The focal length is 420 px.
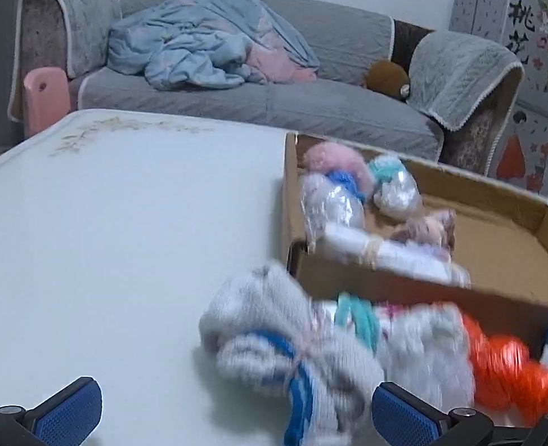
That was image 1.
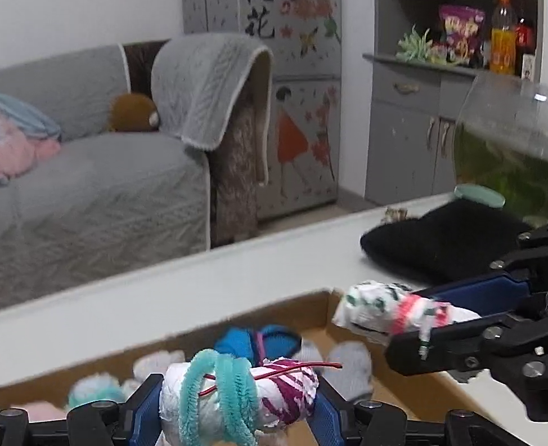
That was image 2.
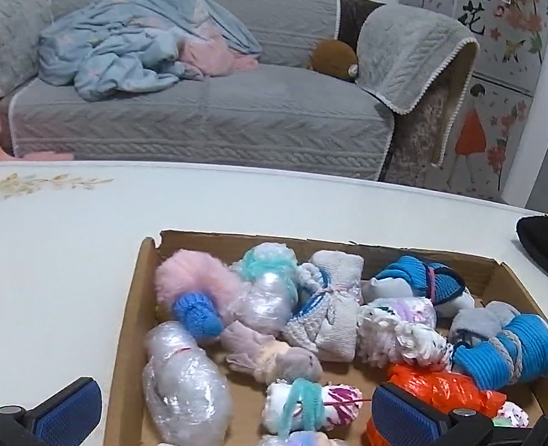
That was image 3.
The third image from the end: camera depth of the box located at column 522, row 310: 22 cm
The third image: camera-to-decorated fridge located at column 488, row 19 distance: 129 cm
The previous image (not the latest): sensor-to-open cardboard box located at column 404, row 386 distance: 30 cm
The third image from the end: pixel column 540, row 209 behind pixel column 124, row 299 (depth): 20 cm
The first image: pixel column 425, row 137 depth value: 128 cm
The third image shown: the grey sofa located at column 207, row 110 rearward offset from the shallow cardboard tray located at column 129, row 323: 92 cm
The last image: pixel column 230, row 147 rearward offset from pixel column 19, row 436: 113 cm
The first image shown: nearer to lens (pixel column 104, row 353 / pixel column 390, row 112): Pixel column 104, row 353
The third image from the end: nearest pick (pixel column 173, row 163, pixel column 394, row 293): Pixel column 394, row 293
